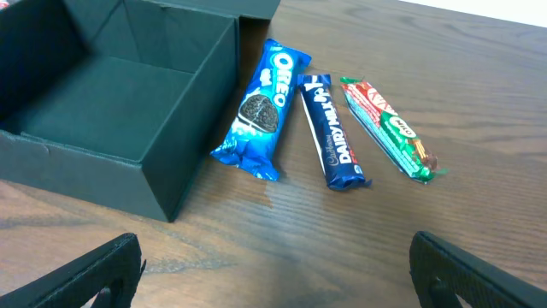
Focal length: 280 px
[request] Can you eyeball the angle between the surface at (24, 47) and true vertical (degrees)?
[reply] 1°
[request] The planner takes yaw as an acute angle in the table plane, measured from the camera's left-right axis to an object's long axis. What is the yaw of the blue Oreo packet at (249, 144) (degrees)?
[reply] 76°
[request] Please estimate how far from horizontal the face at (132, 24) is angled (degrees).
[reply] 89°
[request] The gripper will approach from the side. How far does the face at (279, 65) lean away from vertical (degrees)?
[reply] 84°
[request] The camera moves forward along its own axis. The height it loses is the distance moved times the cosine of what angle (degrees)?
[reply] 38°
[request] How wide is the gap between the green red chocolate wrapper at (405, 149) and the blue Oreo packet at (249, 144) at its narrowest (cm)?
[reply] 3.9cm
